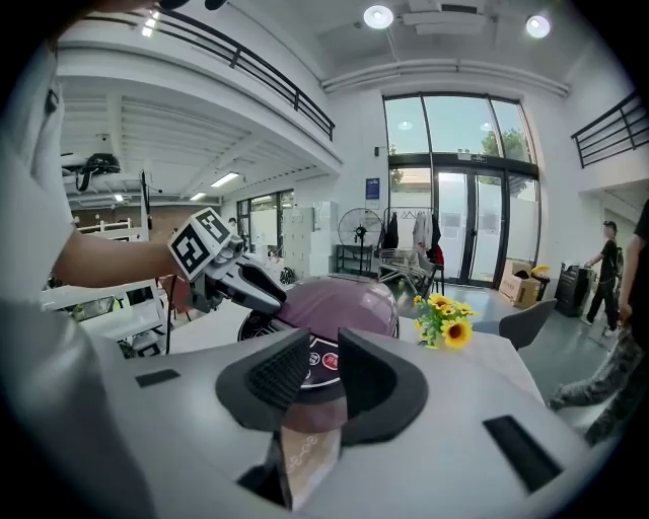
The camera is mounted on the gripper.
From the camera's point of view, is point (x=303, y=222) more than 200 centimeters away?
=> yes
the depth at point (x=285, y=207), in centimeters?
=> 446.0 centimeters
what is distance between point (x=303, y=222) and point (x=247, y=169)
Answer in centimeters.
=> 200.7 centimeters
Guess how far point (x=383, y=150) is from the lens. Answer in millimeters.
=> 2710 millimeters
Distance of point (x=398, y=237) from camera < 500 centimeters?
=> yes
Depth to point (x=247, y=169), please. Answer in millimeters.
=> 3320 millimeters
